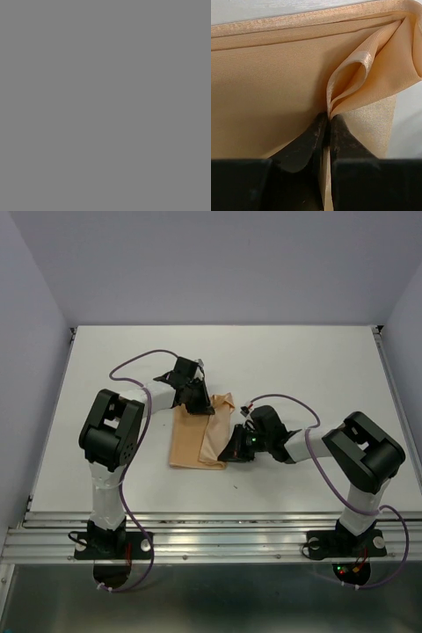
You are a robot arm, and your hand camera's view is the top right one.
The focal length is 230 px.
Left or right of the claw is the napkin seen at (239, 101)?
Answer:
Left
